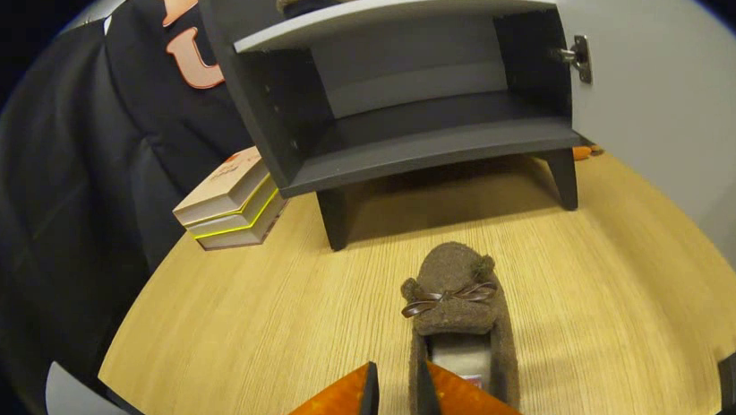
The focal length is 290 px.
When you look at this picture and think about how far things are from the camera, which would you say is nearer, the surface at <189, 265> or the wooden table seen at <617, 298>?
The wooden table seen at <617, 298> sits closer.
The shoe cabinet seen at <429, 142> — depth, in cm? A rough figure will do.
Maybe 31 cm.
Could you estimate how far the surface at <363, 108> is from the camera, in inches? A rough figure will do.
Depth: 21 in.
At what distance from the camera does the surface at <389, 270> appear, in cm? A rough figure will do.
Close to 33 cm.
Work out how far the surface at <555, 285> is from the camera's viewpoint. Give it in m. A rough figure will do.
0.23 m or so.
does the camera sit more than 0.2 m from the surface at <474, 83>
Yes
